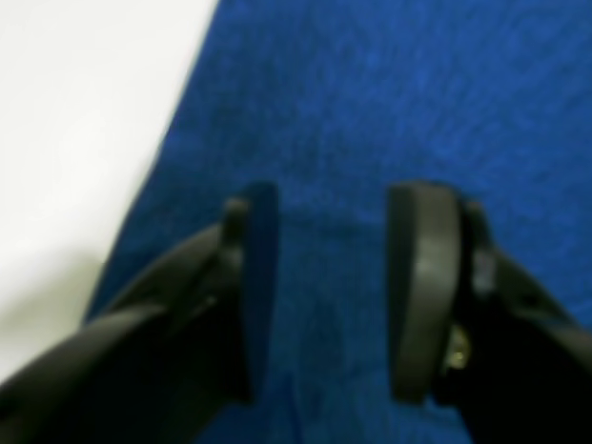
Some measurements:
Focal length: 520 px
Give me the range from the camera to the spot at 311,256. Report lengths in mm. Format: JSON
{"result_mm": 211}
What's the distance to the spot at 173,161 from the camera position? Report lengths in mm. Format: JSON
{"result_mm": 196}
Estimate the distance from the camera to the spot at 375,43. Report lengths in mm. Format: JSON
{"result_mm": 234}
